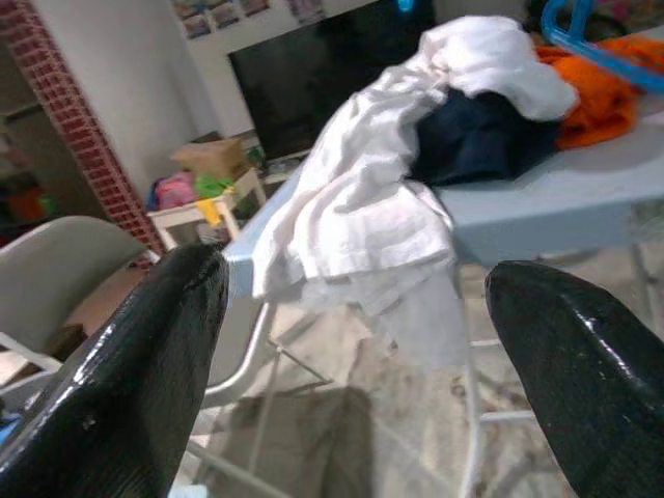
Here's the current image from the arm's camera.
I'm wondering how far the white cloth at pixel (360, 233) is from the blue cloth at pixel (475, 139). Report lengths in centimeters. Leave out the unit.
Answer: 14.1
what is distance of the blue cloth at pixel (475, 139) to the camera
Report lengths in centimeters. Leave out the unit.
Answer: 38.1
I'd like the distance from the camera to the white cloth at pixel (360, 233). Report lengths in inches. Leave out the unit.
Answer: 13.7
